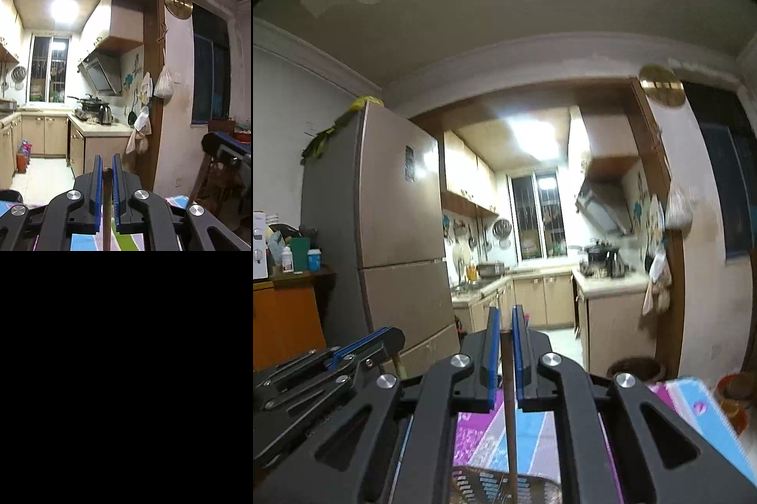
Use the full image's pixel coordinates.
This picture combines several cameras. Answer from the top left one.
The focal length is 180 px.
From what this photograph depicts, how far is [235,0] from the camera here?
167.3 cm

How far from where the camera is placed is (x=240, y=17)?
5.830 feet

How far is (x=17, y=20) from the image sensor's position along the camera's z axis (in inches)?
77.59

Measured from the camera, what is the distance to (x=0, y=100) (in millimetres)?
2207

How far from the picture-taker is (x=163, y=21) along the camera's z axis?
4.433 feet

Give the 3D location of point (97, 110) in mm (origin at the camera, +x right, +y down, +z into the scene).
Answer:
(-325, -176, 2060)

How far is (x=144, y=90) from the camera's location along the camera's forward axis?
152.8 centimetres

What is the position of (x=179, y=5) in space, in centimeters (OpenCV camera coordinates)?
(55.0, -110.9, 138.0)

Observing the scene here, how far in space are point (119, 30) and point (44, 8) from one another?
1.395 meters

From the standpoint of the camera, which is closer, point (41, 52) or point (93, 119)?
point (93, 119)

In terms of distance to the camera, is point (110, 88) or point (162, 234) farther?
point (110, 88)

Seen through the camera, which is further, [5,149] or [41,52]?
[41,52]

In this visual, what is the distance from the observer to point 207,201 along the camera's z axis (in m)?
1.657

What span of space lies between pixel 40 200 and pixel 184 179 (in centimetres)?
149.5

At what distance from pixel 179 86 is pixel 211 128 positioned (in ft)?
2.056

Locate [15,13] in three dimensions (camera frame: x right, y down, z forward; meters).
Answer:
(-1.500, -1.560, 1.806)

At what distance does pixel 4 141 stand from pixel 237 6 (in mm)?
3337

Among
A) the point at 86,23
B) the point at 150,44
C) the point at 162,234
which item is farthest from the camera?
the point at 86,23

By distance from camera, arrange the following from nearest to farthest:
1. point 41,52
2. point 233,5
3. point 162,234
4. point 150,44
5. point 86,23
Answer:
point 162,234 → point 150,44 → point 233,5 → point 86,23 → point 41,52

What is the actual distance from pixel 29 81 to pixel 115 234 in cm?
324.2

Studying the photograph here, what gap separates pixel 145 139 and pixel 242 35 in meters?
1.949

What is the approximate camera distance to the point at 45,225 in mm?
61

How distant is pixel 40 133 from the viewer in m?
2.660
